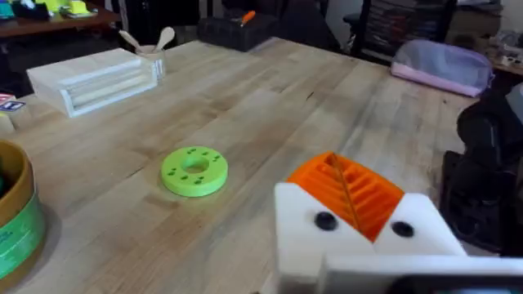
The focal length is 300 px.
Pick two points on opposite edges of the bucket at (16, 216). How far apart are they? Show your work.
True size ≈ 11.9 cm
Edges: (23, 149), (23, 278)
Size in the image = 278 - 149 = 129 px
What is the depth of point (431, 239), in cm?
10.3
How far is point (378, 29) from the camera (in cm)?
170.0
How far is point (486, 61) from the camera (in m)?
0.77
